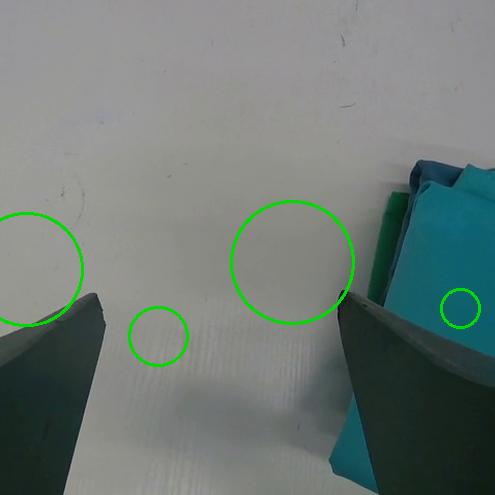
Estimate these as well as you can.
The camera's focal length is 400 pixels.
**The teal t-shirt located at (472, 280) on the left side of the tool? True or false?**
false

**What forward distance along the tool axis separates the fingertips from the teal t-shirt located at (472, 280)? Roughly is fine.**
~50 mm

